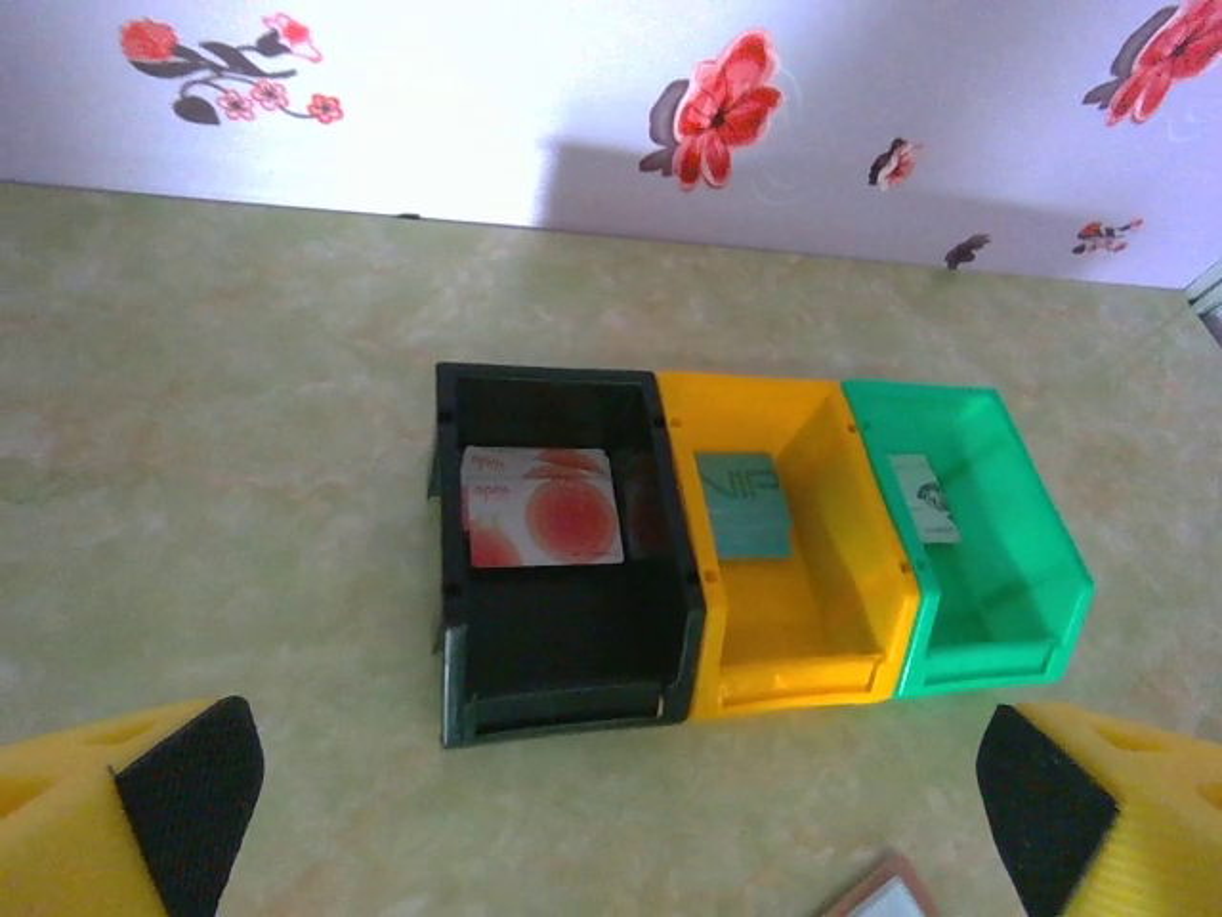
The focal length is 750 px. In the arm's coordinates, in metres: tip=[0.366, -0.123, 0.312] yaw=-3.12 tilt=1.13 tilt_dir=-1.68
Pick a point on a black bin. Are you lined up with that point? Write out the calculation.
Black bin: at (573, 660)
Spot straight below the gripper: (437, 888)
Gap right in the picture: about 0.055 m
Gap up in the picture: about 0.108 m
Picture right, in the arm's axes = (cos(yaw), sin(yaw)) = (cos(-3.12), sin(-3.12)) = (-1.000, -0.022)
Picture up, in the arm's axes = (-sin(yaw), cos(yaw)) = (0.022, -1.000)
Move = gap right * picture right + gap up * picture up = 0.055 * (-1.000, -0.022) + 0.108 * (0.022, -1.000) = (-0.053, -0.109) m
Target = tip + move = (0.366, -0.123) + (-0.053, -0.109) = (0.313, -0.232) m
Distance to move = sqrt((-0.053)^2 + (-0.109)^2) = 0.121 m
Lined up (within 0.02 m)? 0.121 >= 0.02, so no
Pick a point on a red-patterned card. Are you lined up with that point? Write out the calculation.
Red-patterned card: at (543, 507)
Spot straight below the gripper: (437, 888)
Gap right in the picture: about 0.031 m
Gap up in the picture: about 0.190 m
Picture right, in the arm's axes = (cos(yaw), sin(yaw)) = (cos(-3.12), sin(-3.12)) = (-1.000, -0.022)
Picture up, in the arm's axes = (-sin(yaw), cos(yaw)) = (0.022, -1.000)
Move = gap right * picture right + gap up * picture up = 0.031 * (-1.000, -0.022) + 0.190 * (0.022, -1.000) = (-0.027, -0.191) m
Target = tip + move = (0.366, -0.123) + (-0.027, -0.191) = (0.339, -0.314) m
Distance to move = sqrt((-0.027)^2 + (-0.191)^2) = 0.193 m
Lined up (within 0.02 m)? 0.193 >= 0.02, so no
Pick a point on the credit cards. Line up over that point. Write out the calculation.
Credit cards: at (743, 505)
Spot straight below the gripper: (437, 888)
Gap right in the picture: about 0.157 m
Gap up in the picture: about 0.215 m
Picture right, in the arm's axes = (cos(yaw), sin(yaw)) = (cos(-3.12), sin(-3.12)) = (-1.000, -0.022)
Picture up, in the arm's axes = (-sin(yaw), cos(yaw)) = (0.022, -1.000)
Move = gap right * picture right + gap up * picture up = 0.157 * (-1.000, -0.022) + 0.215 * (0.022, -1.000) = (-0.152, -0.218) m
Target = tip + move = (0.366, -0.123) + (-0.152, -0.218) = (0.214, -0.341) m
Distance to move = sqrt((-0.152)^2 + (-0.218)^2) = 0.266 m
Already lined up (within 0.02 m)? 0.266 >= 0.02, so no
